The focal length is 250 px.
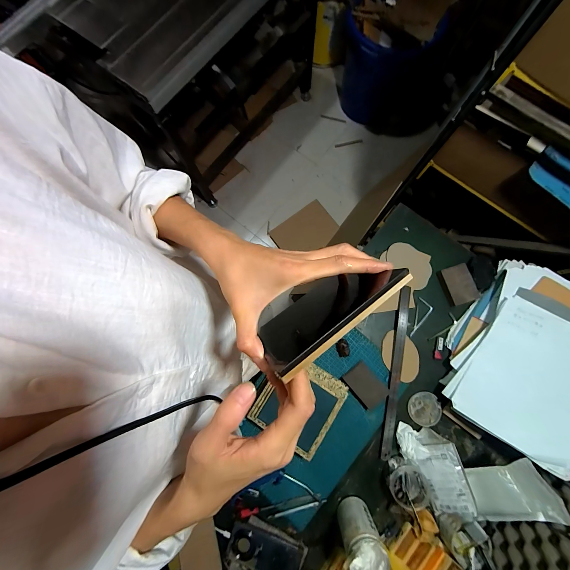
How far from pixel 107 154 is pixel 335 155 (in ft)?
5.64

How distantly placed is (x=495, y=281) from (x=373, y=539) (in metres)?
0.65

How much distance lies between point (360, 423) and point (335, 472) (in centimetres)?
12.8

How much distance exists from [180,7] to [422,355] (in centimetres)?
134.0

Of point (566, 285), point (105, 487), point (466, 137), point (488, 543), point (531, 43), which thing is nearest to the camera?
point (105, 487)

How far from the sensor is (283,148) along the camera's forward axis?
1.65 metres

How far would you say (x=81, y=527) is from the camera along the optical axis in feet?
0.52

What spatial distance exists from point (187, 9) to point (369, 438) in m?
1.46

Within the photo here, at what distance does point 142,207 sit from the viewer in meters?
0.28

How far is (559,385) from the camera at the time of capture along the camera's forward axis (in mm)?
542

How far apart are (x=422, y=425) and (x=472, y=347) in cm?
22.6

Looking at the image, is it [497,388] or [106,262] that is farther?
[497,388]

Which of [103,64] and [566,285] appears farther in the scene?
[103,64]

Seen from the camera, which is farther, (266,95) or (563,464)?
(266,95)

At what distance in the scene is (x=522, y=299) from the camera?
60.3 centimetres

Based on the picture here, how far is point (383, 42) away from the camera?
50.62 inches

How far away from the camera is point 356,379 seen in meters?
0.63

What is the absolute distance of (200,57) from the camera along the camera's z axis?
34.56 inches

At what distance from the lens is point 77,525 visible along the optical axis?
158 mm

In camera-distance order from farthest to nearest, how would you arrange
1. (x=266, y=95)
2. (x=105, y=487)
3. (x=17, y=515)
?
(x=266, y=95) > (x=105, y=487) > (x=17, y=515)

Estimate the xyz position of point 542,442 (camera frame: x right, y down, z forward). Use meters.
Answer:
(0.525, 0.321, 0.518)

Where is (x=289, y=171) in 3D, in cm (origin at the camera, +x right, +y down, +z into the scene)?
(3.2, -75.3, 169.2)

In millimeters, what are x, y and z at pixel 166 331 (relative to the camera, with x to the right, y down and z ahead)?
(-105, 41, 224)
